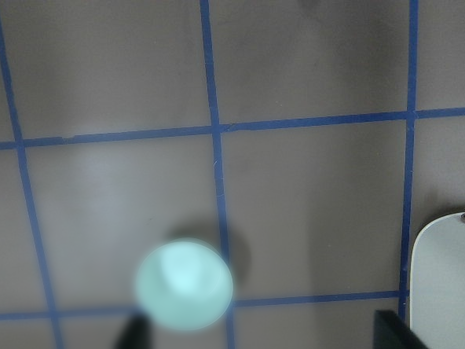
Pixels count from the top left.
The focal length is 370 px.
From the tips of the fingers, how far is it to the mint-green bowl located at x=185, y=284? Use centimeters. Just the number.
34.6
